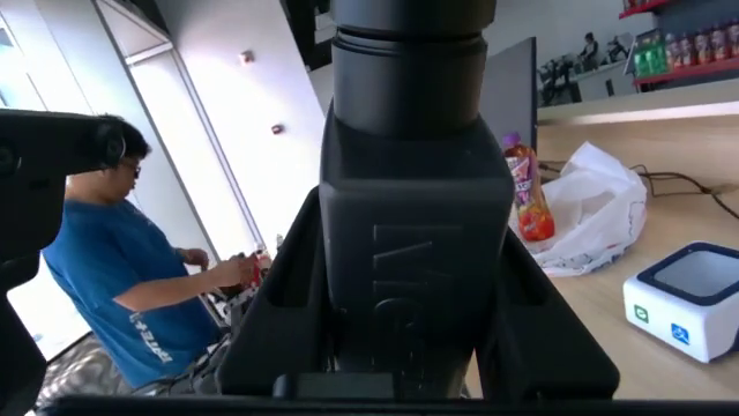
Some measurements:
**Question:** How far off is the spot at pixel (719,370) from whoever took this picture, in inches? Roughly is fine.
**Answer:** about 14 in

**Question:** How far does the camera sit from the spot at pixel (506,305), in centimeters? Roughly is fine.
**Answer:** about 8 cm

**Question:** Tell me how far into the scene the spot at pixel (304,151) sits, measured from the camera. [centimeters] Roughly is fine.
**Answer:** about 386 cm

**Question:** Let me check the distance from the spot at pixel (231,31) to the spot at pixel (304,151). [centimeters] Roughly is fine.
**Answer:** about 133 cm

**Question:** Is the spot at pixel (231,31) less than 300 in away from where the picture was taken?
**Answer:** yes

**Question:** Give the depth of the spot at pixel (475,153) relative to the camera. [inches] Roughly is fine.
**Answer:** about 3 in

